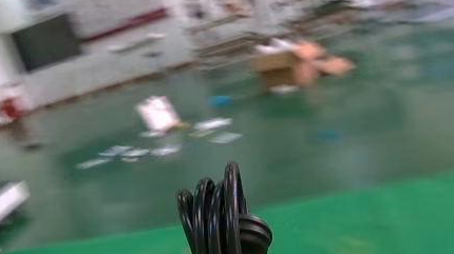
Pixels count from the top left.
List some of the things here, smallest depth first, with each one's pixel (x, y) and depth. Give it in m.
blue plastic object: [328, 134], 3.057 m
cardboard box: [295, 69], 4.107 m
black monitor: [44, 43], 7.486 m

